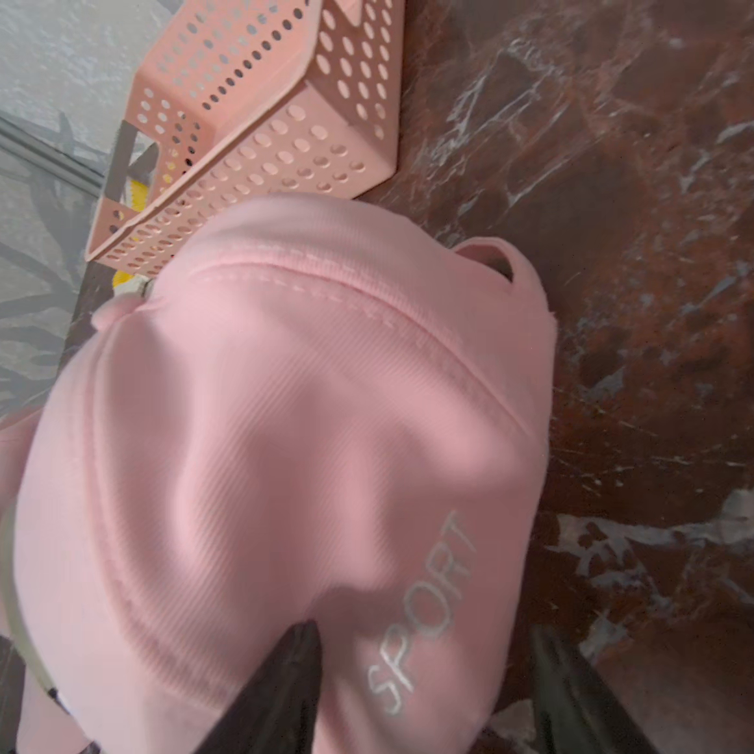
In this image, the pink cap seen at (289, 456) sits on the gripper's left.
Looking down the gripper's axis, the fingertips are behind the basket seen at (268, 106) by 20.1 centimeters.
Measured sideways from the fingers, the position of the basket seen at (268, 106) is 8.1 centimeters left.
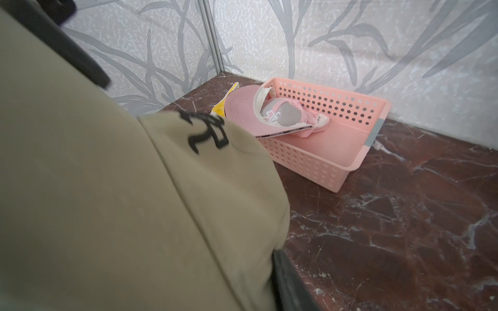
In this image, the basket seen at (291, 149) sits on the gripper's right.
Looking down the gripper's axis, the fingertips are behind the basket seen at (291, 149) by 24.9 centimeters.
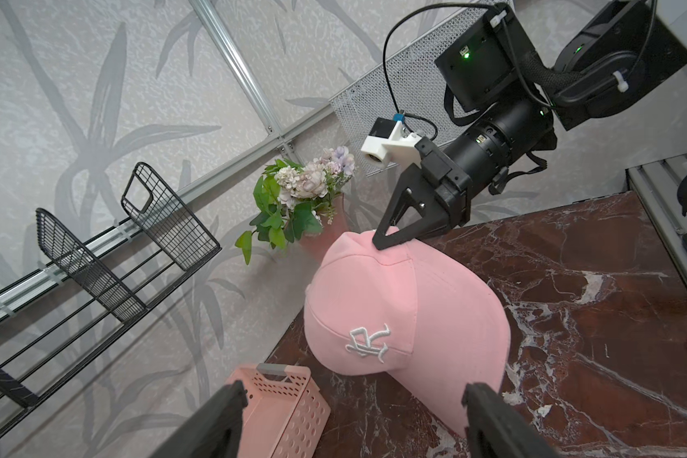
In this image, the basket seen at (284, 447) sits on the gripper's left.
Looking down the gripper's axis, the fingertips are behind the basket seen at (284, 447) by 14.9 centimeters.
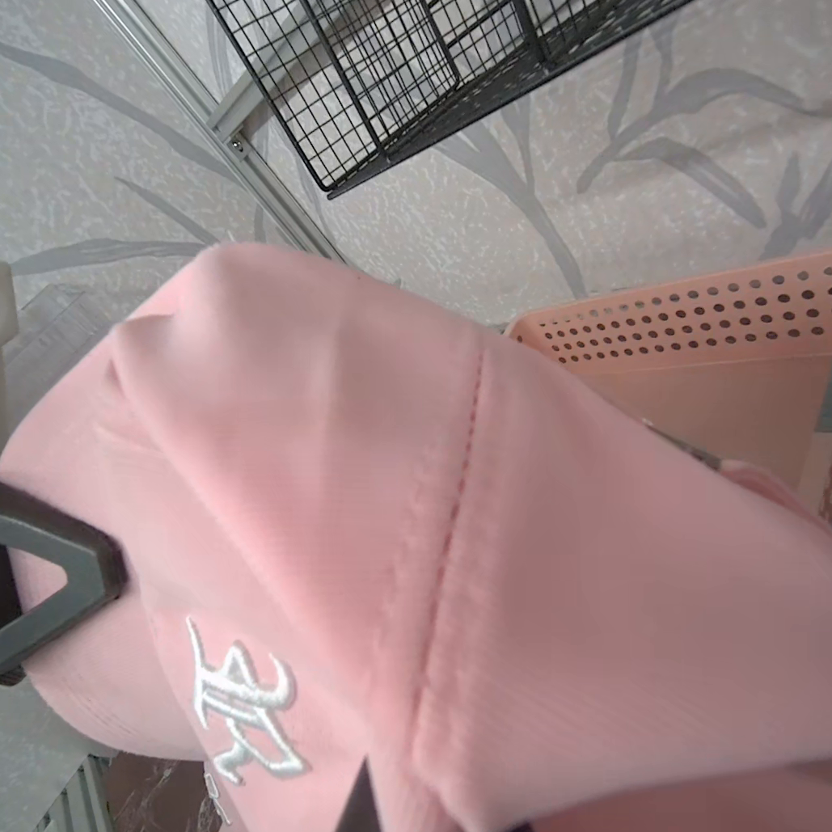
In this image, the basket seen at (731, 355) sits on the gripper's right.
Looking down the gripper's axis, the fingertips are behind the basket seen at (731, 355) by 37.3 centimeters.
